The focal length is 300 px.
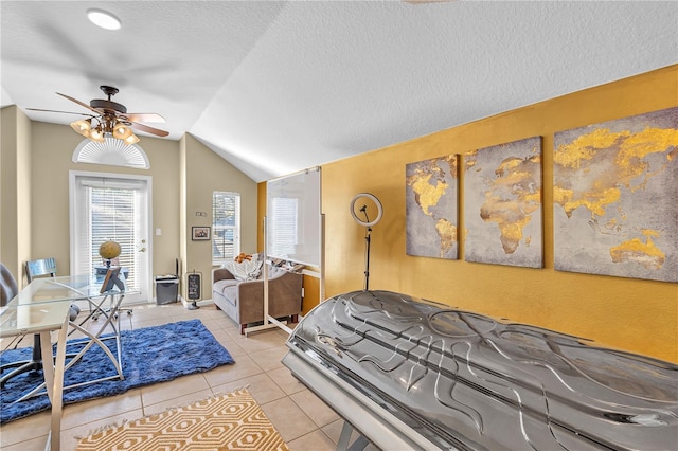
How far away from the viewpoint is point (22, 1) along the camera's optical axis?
1966 millimetres

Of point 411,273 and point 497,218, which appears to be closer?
point 497,218

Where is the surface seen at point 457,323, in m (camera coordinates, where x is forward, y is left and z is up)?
(1.57, -0.62, -0.51)

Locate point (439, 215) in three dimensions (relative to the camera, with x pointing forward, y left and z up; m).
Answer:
(2.54, -0.84, 0.08)

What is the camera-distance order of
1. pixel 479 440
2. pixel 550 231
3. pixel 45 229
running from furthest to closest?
pixel 45 229
pixel 550 231
pixel 479 440

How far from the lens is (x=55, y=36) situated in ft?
7.62

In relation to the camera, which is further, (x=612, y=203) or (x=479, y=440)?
(x=612, y=203)

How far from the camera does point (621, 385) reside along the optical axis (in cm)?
98

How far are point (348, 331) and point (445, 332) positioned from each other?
55 cm

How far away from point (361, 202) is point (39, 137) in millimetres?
4793

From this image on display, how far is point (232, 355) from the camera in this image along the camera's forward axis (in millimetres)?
3258

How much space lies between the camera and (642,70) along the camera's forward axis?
1.52 m

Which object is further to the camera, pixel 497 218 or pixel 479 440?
pixel 497 218

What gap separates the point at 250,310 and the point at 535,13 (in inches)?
151

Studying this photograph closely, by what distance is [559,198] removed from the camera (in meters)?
1.83

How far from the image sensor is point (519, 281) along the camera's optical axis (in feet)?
6.71

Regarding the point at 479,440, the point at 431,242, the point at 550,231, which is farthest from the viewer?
the point at 431,242

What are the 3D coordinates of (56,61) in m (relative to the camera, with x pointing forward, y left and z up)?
(2.69, 2.52, 1.46)

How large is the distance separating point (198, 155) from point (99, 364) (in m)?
3.34

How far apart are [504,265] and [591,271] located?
0.49 metres

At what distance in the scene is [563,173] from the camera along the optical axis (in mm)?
1823

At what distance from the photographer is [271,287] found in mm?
3988

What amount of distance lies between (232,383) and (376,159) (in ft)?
8.36
